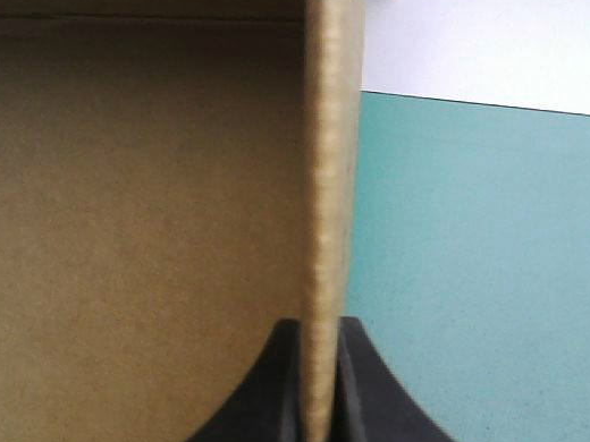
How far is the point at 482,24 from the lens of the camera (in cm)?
61.9

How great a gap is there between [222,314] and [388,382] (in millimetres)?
105

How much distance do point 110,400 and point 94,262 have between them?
0.160 feet

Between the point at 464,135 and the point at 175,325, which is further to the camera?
the point at 464,135

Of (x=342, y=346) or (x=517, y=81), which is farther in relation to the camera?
(x=517, y=81)

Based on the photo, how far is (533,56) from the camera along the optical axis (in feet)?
1.921

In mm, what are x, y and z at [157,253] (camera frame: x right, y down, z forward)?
(-47, 11, 193)

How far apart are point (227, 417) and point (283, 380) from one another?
0.044ft

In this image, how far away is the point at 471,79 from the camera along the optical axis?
0.585 meters

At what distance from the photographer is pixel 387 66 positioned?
0.615 meters

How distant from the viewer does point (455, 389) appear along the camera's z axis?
0.421 m

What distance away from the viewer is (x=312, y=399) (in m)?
0.091

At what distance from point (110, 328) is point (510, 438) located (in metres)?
0.317

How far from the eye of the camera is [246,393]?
0.289 feet

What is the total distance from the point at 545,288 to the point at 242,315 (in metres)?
0.345

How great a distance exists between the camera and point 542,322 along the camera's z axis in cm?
43.8

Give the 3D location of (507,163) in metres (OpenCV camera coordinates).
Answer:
(0.201, -0.054, 0.525)

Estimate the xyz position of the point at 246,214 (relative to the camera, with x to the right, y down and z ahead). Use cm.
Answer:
(-1.6, -0.2, 18.7)

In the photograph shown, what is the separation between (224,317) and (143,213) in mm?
45

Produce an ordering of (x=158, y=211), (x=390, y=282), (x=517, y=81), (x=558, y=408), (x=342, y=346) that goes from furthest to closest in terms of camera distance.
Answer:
(x=517, y=81) → (x=390, y=282) → (x=558, y=408) → (x=158, y=211) → (x=342, y=346)

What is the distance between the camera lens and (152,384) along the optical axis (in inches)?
7.74

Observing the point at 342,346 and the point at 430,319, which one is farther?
the point at 430,319

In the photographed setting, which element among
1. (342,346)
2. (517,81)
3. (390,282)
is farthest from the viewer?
(517,81)
